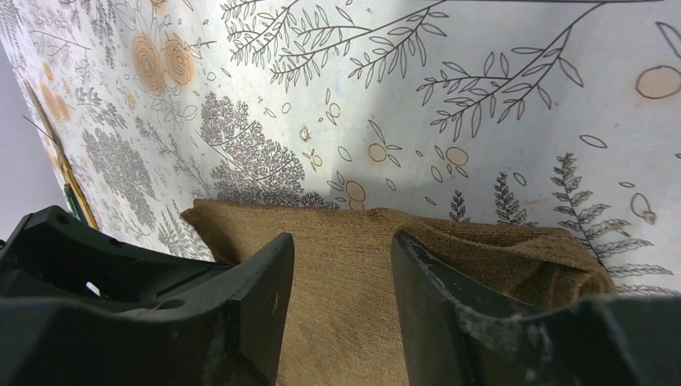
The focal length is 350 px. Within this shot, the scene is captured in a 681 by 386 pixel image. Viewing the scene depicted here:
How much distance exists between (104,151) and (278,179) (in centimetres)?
27.0

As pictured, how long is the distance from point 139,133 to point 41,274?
0.450 ft

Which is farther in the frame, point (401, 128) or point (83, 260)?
point (83, 260)

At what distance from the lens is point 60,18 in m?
0.293

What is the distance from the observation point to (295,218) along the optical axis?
18.7 centimetres

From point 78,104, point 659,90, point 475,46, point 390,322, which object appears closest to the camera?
point 659,90

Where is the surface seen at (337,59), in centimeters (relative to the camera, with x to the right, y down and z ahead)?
(-0.2, -5.5, 13.9)

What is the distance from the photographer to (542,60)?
0.097m

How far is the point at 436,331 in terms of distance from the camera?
75 millimetres

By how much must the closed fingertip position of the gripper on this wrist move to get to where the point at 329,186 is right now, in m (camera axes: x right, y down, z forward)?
(-0.006, -0.023, 0.021)

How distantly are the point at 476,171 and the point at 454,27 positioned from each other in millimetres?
48

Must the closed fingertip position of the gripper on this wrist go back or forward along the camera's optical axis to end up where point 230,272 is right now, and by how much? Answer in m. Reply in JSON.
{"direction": "back", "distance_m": 0.049}

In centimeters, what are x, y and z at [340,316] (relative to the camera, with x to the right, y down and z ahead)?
(-0.2, 6.6, 19.2)

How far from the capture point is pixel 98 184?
0.419 meters

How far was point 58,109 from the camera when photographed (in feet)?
1.320

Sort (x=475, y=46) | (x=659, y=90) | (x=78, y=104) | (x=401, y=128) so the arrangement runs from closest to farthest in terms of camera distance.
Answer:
1. (x=659, y=90)
2. (x=475, y=46)
3. (x=401, y=128)
4. (x=78, y=104)

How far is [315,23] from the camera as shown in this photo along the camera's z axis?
5.47 inches

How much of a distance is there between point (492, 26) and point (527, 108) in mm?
26

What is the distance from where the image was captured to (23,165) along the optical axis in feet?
1.818

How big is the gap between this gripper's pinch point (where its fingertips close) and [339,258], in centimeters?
3.1

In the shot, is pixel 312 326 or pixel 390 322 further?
pixel 312 326

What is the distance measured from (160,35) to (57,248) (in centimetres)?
13.9

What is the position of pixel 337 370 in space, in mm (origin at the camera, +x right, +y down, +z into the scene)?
(-4, 103, 205)

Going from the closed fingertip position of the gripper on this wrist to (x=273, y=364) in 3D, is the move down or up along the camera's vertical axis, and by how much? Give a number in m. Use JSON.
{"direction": "down", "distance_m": 0.033}

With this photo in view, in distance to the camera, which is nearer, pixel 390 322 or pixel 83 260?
pixel 390 322

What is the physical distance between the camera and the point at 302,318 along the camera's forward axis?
0.722 ft

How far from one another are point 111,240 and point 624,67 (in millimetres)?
261
